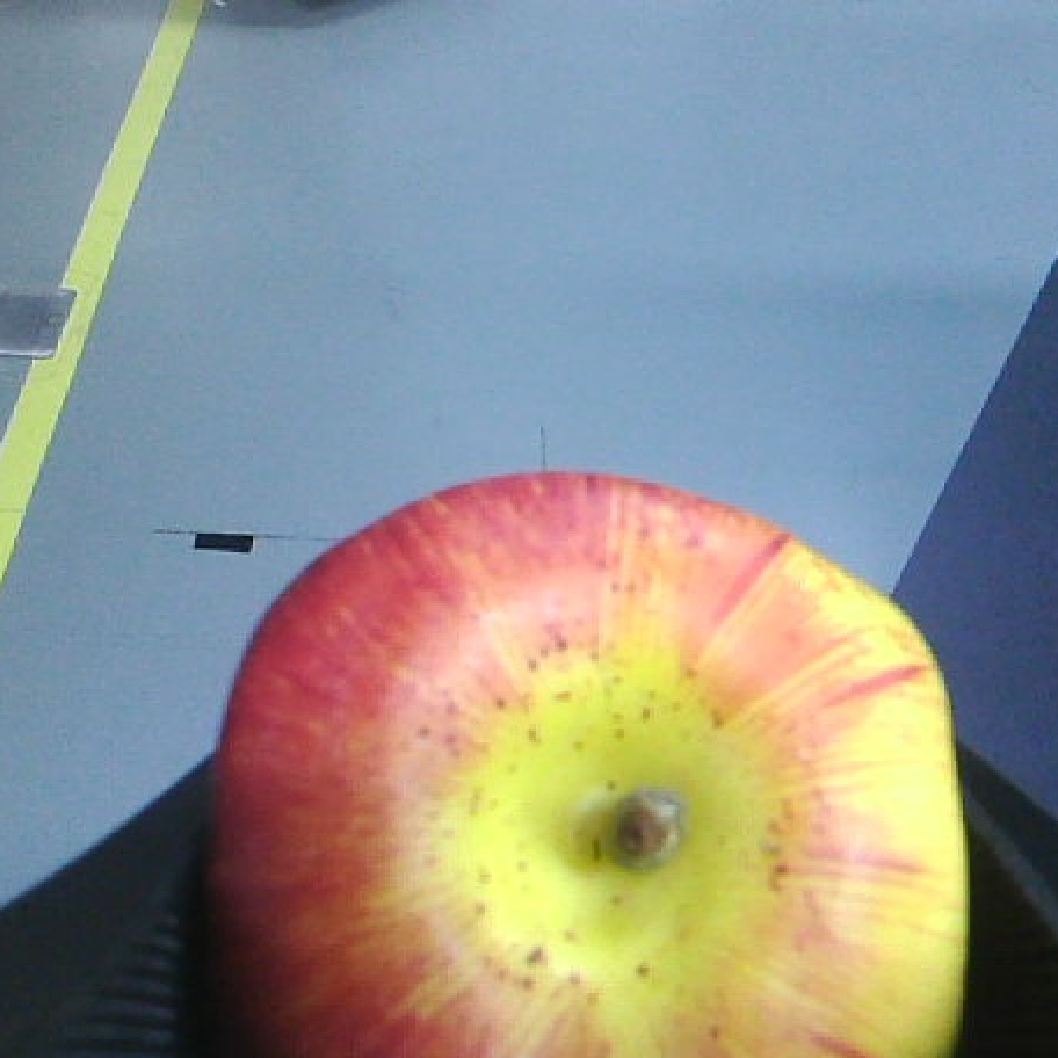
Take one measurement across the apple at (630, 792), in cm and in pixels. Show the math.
Real size ≈ 6.4 cm
Opposite edges: (216, 792), (957, 792)
Apparent size = 957 − 216 = 741 px
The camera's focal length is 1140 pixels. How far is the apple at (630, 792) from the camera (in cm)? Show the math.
Distance from the camera = focal length × real size ÷ apparent size = 1140 × 6.4 ÷ 741 = 9.8 cm
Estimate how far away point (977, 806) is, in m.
0.10
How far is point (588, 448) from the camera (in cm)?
136.4
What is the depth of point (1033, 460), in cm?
83.0
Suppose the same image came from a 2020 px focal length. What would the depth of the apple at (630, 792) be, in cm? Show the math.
Distance from the camera = focal length × real size ÷ apparent size = 2020 × 6.4 ÷ 741 = 17.4 cm
